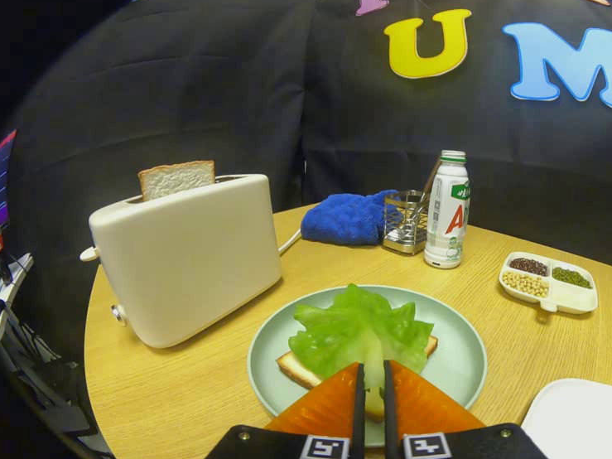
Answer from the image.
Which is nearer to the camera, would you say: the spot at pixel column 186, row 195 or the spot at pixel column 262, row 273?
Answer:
the spot at pixel column 186, row 195
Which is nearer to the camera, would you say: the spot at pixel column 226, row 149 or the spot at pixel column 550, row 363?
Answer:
the spot at pixel column 550, row 363
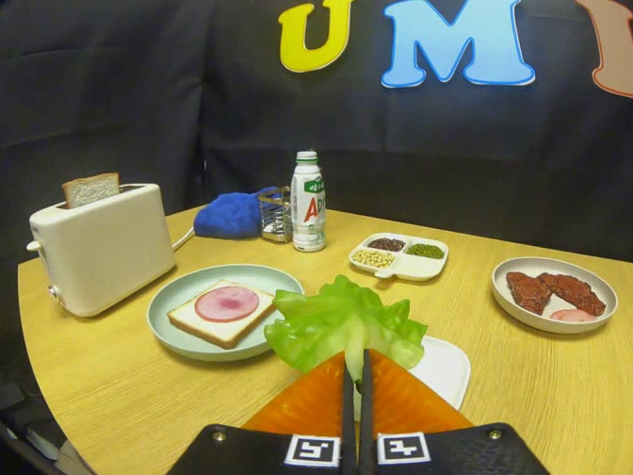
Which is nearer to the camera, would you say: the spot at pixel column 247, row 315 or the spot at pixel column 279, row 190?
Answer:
the spot at pixel column 247, row 315
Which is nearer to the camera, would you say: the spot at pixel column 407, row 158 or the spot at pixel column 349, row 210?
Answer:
the spot at pixel column 407, row 158
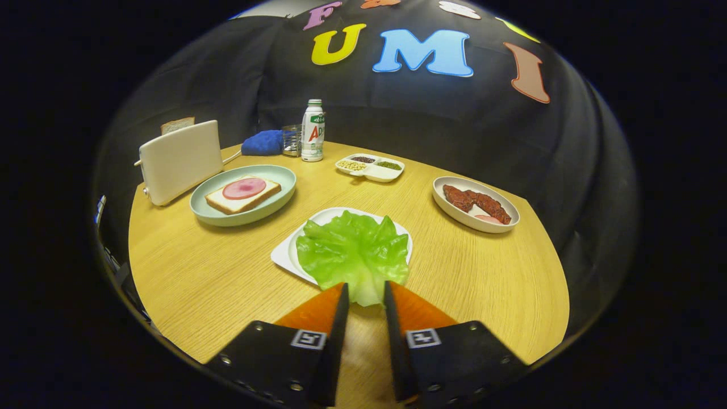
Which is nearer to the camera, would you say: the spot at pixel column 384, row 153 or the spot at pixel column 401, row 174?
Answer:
the spot at pixel column 401, row 174
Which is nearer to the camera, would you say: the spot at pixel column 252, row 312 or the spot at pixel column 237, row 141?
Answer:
the spot at pixel column 252, row 312
